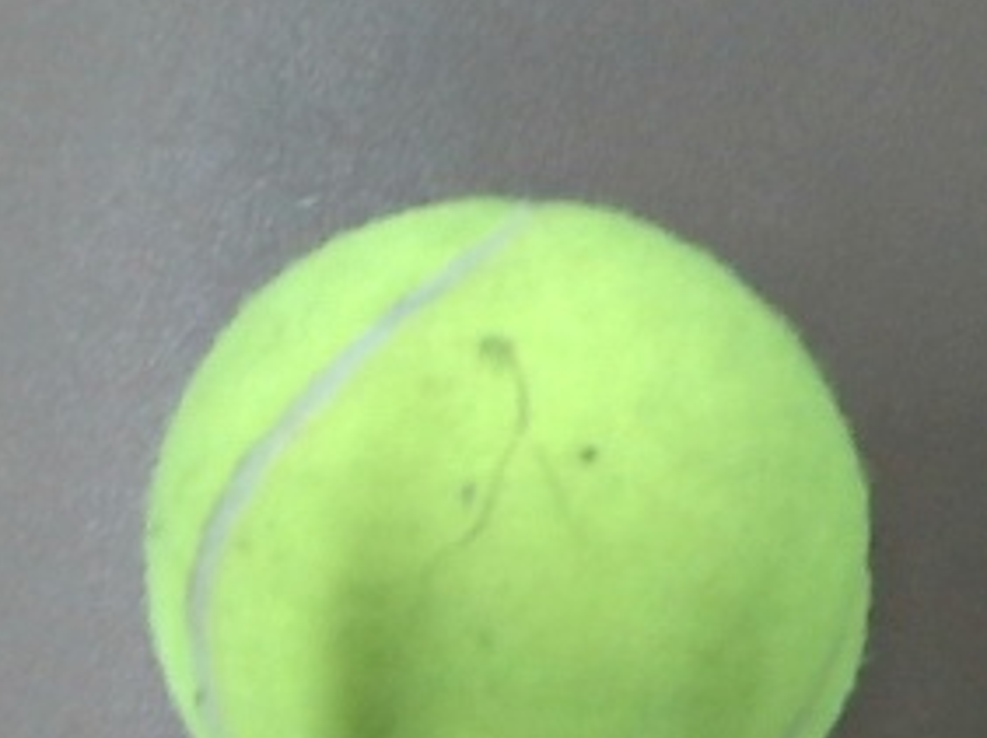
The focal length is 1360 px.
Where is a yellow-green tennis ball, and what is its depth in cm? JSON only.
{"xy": [509, 512], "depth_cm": 10.3}
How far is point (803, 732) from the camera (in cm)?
11.2
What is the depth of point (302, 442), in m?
0.107
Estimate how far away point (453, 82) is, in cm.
15.1
